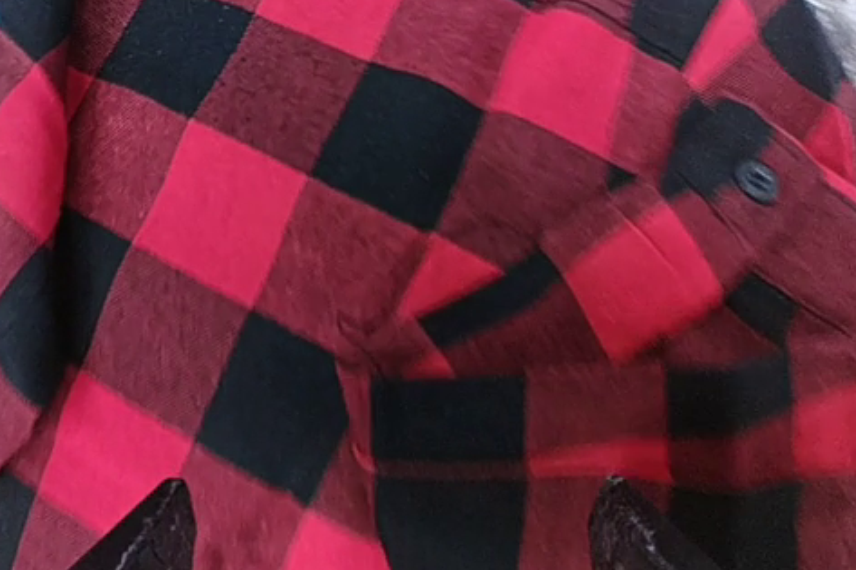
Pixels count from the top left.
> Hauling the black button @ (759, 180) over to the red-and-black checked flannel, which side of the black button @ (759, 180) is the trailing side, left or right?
Right
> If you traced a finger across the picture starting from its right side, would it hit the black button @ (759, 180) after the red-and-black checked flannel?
No
